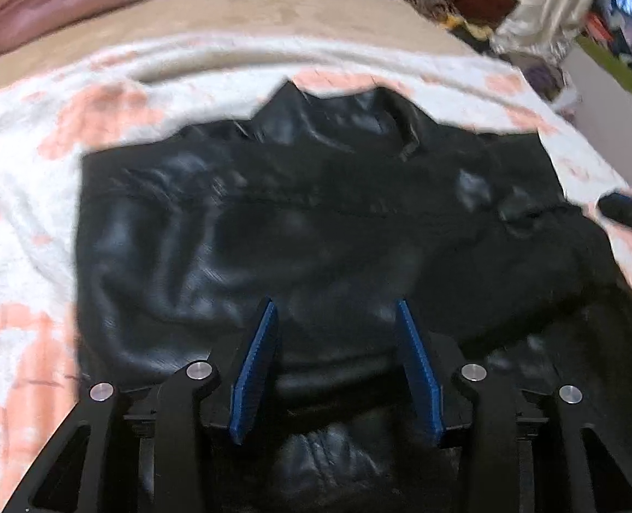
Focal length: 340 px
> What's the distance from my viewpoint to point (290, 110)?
About 27.5 cm.
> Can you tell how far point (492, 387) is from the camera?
About 6.9 cm.
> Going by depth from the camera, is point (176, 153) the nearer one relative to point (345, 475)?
No.
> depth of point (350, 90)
About 38.5 cm.
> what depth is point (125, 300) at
About 13.7 cm.
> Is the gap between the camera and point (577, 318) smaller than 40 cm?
Yes.
